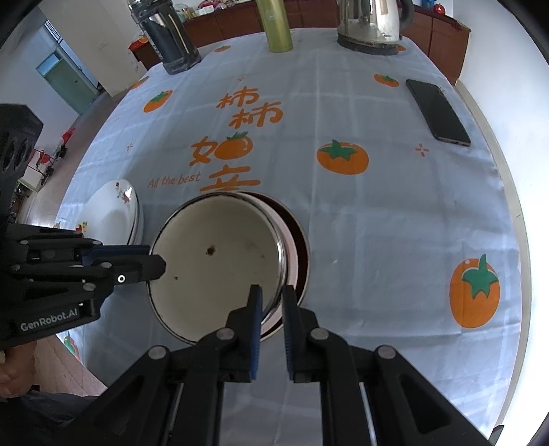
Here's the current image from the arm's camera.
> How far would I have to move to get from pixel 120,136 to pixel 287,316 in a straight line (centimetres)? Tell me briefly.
Between pixel 120,136 and pixel 287,316, the distance is 57.7 centimetres.
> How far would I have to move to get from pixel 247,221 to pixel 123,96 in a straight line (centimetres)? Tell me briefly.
Between pixel 247,221 and pixel 123,96, the distance is 445.8 centimetres.
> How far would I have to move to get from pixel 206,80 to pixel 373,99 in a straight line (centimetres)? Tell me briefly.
Between pixel 206,80 and pixel 373,99, the distance is 37.1 centimetres.
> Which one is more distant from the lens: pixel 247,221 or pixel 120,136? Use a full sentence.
In terms of distance to the camera, between pixel 247,221 and pixel 120,136 the larger belongs to pixel 120,136.
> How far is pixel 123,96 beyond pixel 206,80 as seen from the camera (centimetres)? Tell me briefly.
Depth-wise, pixel 123,96 exceeds pixel 206,80 by 237.5 centimetres.
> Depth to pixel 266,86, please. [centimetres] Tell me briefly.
The camera sees pixel 266,86 at a depth of 35.2 centimetres.
